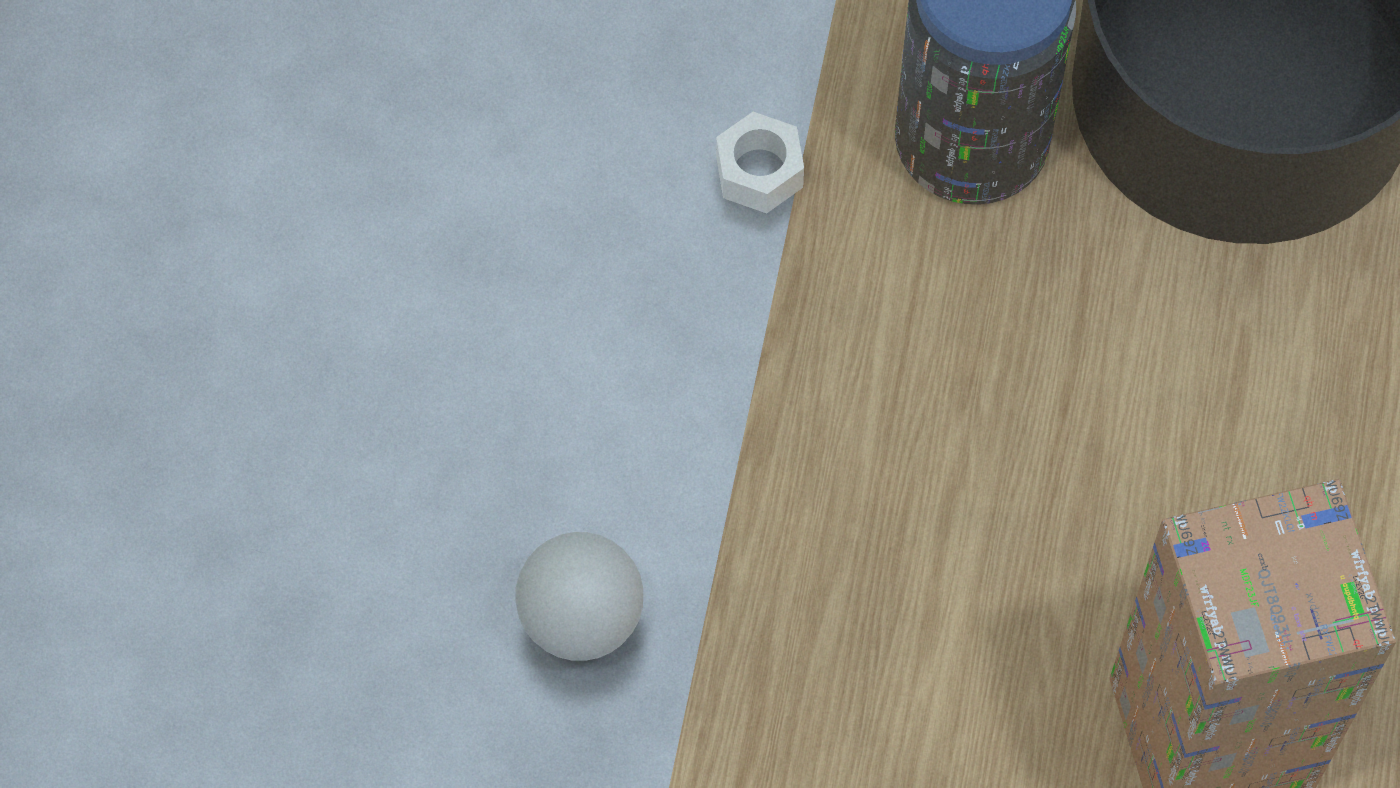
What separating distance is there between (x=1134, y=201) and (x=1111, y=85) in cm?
8.1

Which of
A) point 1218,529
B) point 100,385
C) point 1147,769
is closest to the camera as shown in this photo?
point 1218,529

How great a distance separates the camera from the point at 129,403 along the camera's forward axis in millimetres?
1560

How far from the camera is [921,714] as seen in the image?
58.94 inches

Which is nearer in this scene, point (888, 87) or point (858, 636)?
point (858, 636)

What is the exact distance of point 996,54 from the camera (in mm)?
1469

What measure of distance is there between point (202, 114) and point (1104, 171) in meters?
0.43

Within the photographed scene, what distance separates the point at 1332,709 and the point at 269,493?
1.613ft

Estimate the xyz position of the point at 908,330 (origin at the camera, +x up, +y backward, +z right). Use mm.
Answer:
(30, -1573, 97)

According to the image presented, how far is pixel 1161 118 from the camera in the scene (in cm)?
151.4

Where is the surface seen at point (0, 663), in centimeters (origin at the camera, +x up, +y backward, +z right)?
(-12.1, -150.8, -31.3)

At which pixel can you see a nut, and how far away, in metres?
(759, 138), 1.602 metres

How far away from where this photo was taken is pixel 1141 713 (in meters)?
1.45

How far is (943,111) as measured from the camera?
152.2 centimetres

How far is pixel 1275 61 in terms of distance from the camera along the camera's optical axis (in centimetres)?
162.6

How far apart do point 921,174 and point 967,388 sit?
0.348ft

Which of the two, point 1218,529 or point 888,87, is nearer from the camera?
point 1218,529

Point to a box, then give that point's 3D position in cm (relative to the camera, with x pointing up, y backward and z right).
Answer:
(1250, 643), at (-9.7, -130.6, 21.3)

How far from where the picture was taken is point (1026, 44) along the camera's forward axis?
1468mm
